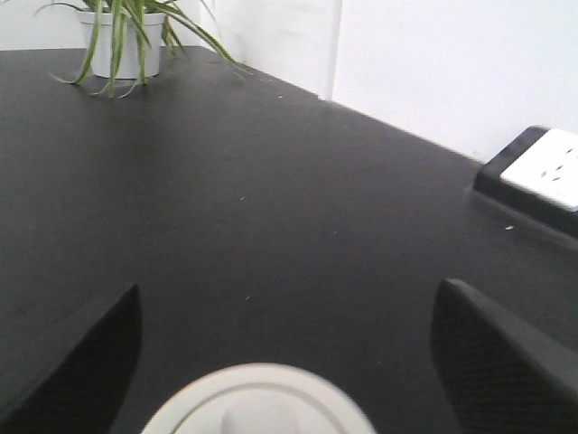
How far is pixel (252, 202) from where the picture was taken?
A. 20.3 inches
B. 11.3 inches
A. 20.3 inches
I'm trying to figure out how much farther back pixel (88, 285) is than pixel (88, 318). Any idea?
A. 21.9 inches
B. 10.7 inches
C. 5.3 inches
B. 10.7 inches
Distance of pixel (48, 45) from the lens?
A. 17.3 inches
B. 49.3 inches
C. 10.2 inches
D. 29.2 inches
B. 49.3 inches
Check which of pixel (41, 379) and pixel (148, 222) is farther from the camera.
A. pixel (41, 379)
B. pixel (148, 222)
B. pixel (148, 222)
If I'm looking through this camera, how far away is pixel (389, 284)?
A. 112.7 inches
B. 58.4 inches
C. 15.7 inches
D. 30.2 inches
C. 15.7 inches
distance pixel (41, 379) and pixel (389, 284)
A. 13.8 inches
B. 7.5 inches
A. 13.8 inches
Could you work out the distance between pixel (88, 318) and pixel (252, 202)?
A. 10.1 inches
B. 16.6 inches
B. 16.6 inches
